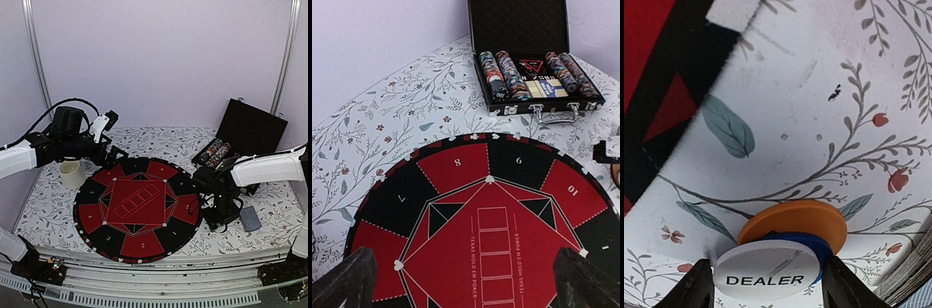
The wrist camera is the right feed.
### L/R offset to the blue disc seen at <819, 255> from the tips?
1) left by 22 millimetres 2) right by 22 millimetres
2

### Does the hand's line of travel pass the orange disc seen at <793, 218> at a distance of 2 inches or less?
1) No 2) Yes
2

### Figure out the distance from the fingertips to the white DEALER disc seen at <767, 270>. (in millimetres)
10 millimetres.

